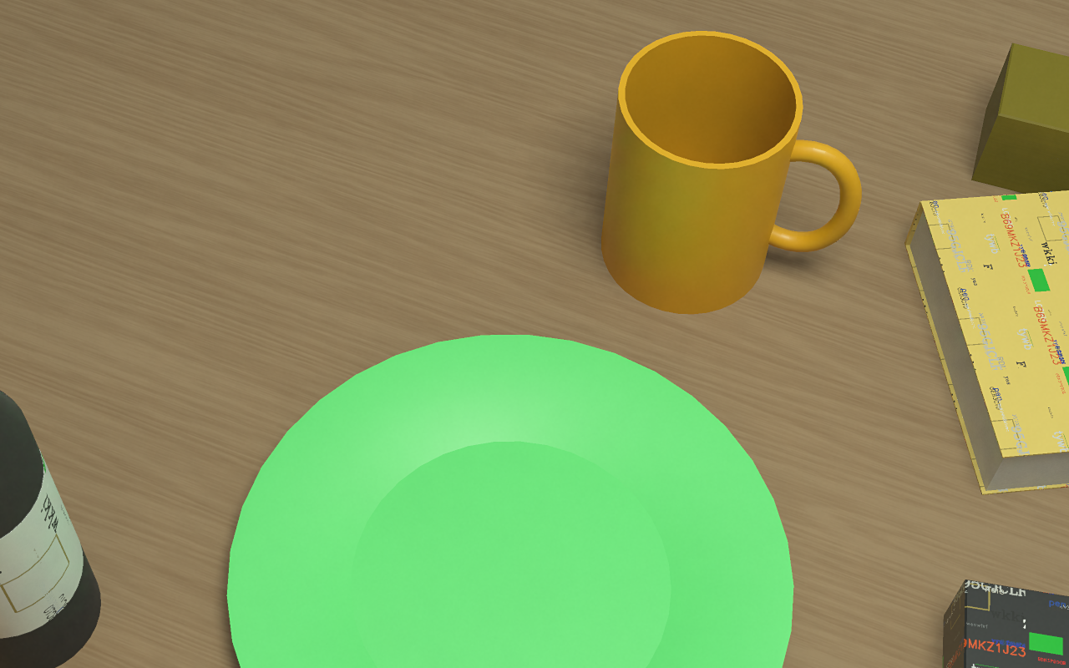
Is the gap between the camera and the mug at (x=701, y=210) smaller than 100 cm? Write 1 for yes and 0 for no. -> 1
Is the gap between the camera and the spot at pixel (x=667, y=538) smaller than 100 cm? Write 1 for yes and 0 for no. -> 1
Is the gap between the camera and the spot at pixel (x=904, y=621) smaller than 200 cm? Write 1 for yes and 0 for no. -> 1
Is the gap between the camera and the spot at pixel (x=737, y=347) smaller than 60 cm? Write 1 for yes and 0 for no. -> 0
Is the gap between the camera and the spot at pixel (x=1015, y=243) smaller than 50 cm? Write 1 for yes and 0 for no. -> 0
